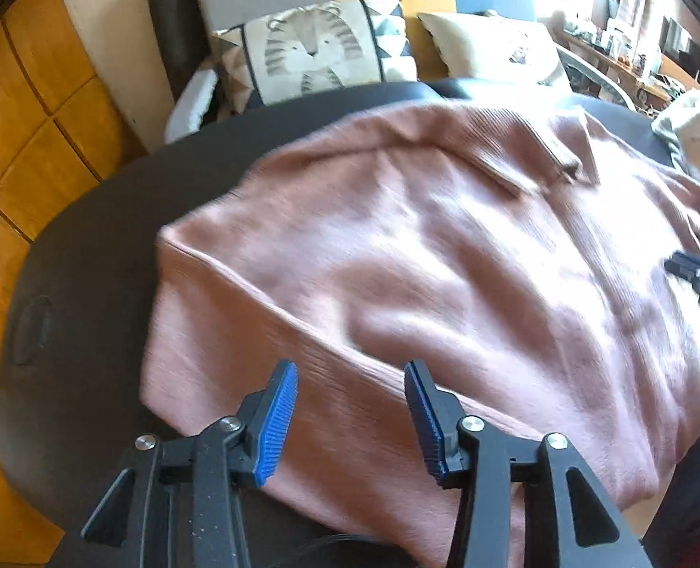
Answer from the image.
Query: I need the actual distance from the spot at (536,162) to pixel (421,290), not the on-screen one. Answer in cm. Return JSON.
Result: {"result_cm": 18.6}
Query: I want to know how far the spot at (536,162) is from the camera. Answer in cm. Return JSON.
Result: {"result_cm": 23.0}
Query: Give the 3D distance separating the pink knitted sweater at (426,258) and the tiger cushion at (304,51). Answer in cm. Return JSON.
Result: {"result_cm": 69.6}
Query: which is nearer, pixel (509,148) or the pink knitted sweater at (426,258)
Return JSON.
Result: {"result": "pink knitted sweater at (426,258)"}
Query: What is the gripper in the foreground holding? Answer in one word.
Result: Nothing
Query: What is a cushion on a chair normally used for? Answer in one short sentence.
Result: It is used to make sitting or leaning back more comfortable.
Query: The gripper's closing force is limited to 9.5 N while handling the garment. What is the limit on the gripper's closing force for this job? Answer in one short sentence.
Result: The closing force is limited to 9.5 N.
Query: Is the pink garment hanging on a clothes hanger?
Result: No, it is lying flat.
